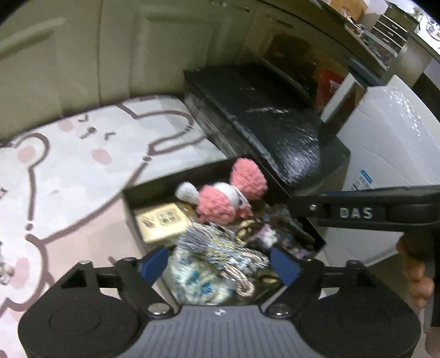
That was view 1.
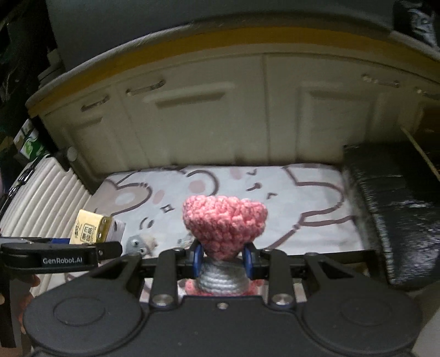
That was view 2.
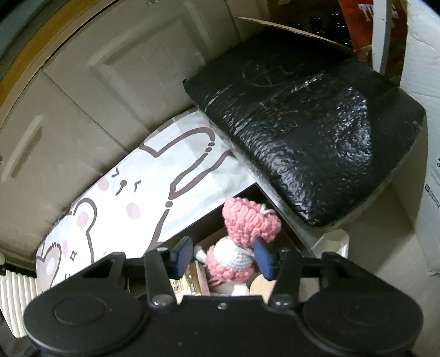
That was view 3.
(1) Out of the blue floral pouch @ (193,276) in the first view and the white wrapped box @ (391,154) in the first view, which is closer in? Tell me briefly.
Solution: It looks like the blue floral pouch is nearer.
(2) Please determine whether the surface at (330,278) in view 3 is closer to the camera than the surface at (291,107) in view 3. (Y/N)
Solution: Y
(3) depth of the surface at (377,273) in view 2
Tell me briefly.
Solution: 24.0 cm or so.
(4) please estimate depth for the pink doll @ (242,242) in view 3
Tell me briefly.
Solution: It's 20.1 cm away.
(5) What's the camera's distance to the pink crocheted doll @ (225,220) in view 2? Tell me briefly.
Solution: Estimated at 11.3 cm.
